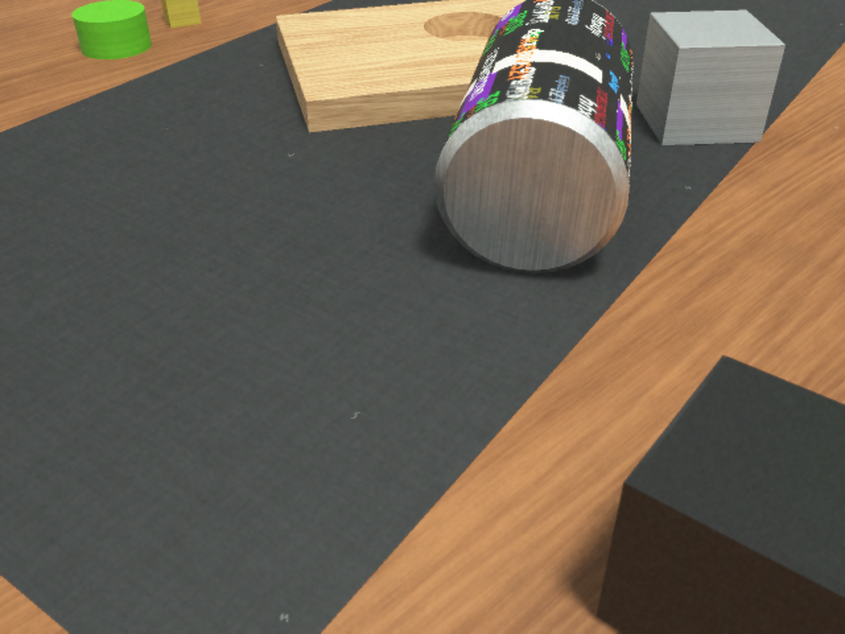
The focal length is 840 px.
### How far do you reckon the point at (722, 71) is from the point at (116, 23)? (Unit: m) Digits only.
0.325

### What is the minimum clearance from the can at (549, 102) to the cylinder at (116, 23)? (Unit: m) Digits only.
0.221

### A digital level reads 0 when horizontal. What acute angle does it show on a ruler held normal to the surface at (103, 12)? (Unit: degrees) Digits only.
90

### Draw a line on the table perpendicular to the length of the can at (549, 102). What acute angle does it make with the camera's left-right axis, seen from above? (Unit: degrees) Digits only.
12

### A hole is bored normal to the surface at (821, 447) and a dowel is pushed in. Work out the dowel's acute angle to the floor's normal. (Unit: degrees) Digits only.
0

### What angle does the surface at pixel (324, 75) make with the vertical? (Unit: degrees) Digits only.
90

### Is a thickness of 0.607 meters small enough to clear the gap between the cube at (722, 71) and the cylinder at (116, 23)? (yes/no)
No.

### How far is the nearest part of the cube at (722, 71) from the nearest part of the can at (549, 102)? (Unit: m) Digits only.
0.018

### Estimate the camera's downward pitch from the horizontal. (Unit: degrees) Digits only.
38

